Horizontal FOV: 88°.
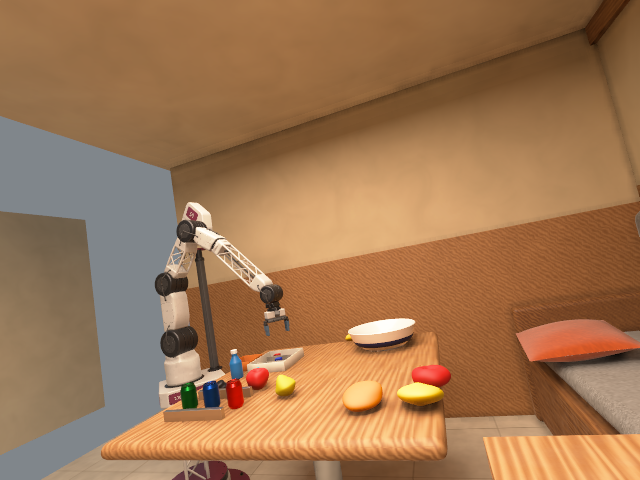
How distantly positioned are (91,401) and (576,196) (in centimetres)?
538.8

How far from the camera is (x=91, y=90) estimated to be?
192.8 centimetres

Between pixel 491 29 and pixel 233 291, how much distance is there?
2695mm

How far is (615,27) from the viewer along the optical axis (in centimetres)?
195.3

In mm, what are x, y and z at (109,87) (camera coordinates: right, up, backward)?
(-1235, 895, -1930)

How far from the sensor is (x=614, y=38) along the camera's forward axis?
1982 mm

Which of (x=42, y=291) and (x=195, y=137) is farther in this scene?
(x=42, y=291)

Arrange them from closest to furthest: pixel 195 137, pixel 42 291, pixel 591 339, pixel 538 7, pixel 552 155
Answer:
1. pixel 591 339
2. pixel 538 7
3. pixel 552 155
4. pixel 195 137
5. pixel 42 291

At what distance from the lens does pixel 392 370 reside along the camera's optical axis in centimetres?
125.0

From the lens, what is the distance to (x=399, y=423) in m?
0.833

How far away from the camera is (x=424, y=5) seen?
173.9cm

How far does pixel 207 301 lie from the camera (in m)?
2.072

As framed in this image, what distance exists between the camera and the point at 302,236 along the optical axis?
2.768 metres

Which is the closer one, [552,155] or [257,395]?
[257,395]

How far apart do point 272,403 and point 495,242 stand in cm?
188.1

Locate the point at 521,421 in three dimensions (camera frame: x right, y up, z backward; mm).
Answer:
(1298, -1169, -2119)

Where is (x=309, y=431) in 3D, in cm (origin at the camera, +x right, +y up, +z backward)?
(-2.8, -51.1, -87.8)

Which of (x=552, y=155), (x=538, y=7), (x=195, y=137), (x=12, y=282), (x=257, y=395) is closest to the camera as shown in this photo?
(x=257, y=395)

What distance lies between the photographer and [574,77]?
2.195 metres

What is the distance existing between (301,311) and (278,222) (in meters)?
0.781

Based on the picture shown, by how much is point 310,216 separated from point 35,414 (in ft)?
12.036

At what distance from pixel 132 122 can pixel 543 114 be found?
9.372ft

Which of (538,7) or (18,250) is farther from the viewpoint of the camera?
(18,250)
